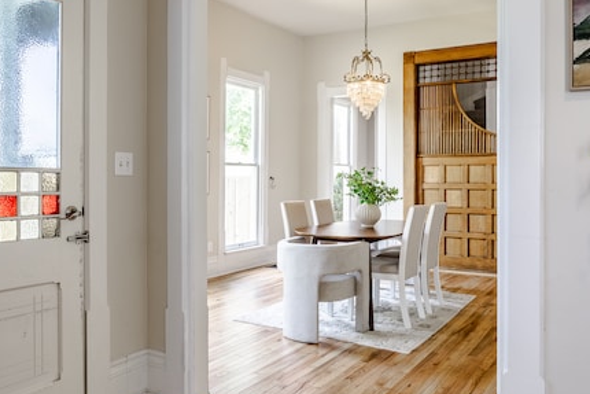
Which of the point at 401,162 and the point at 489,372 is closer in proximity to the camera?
the point at 489,372

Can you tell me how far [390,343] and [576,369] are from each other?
1969 mm

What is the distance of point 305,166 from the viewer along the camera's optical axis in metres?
7.37

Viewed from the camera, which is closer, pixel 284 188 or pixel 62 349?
pixel 62 349

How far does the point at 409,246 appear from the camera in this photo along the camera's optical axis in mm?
3952

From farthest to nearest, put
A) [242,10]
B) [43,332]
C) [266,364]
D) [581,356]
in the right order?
[242,10], [266,364], [43,332], [581,356]

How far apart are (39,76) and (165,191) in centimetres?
83

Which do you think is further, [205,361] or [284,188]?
[284,188]

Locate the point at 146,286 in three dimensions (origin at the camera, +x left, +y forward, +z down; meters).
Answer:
(0.81, 2.78, 0.48)

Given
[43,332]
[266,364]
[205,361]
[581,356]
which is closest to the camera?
[581,356]

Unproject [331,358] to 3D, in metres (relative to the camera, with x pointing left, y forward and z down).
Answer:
(-0.23, 3.39, 1.05)

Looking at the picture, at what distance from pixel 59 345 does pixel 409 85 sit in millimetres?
5369

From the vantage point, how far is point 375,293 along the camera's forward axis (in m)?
4.54

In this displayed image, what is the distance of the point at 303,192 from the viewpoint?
7.37m

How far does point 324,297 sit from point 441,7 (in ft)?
13.0

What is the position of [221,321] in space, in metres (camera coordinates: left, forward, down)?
(0.59, 4.16, 1.00)

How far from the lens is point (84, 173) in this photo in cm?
242

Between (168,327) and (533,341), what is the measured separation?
1.72m

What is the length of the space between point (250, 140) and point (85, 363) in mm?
4379

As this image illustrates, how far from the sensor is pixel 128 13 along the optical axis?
2.62 meters

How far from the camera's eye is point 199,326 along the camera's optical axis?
2691 mm

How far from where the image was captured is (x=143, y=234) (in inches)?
109

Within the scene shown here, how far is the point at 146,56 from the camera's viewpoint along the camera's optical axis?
274cm
